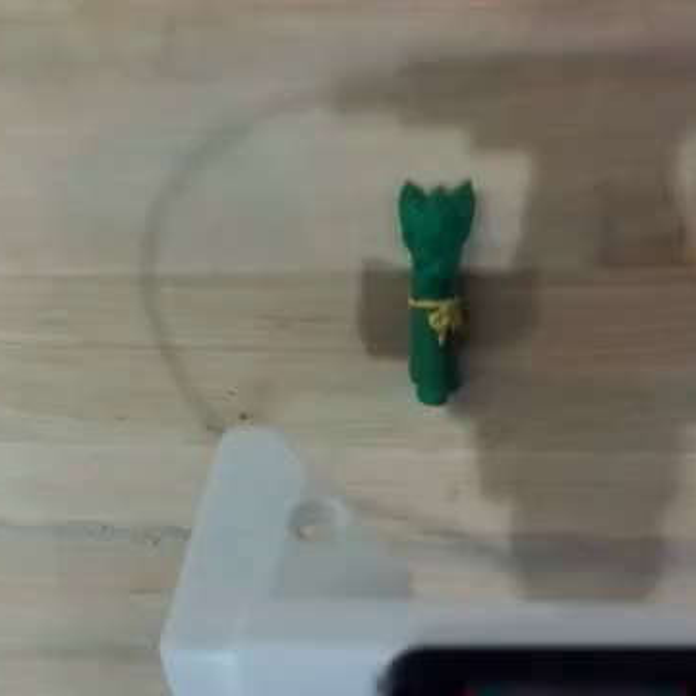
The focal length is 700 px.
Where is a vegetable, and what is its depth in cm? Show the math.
Location: (437, 290)
Edge pixels: (437, 186), (437, 405)
Apparent size = 405 - 186 = 219 px
Physical size ≈ 9.8 cm
Distance = focal length * physical size / apparent size = 700 * 9.8 / 219 = 31.3 cm
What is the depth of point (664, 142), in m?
0.315
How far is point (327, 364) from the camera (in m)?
0.354
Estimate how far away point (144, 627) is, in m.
0.404
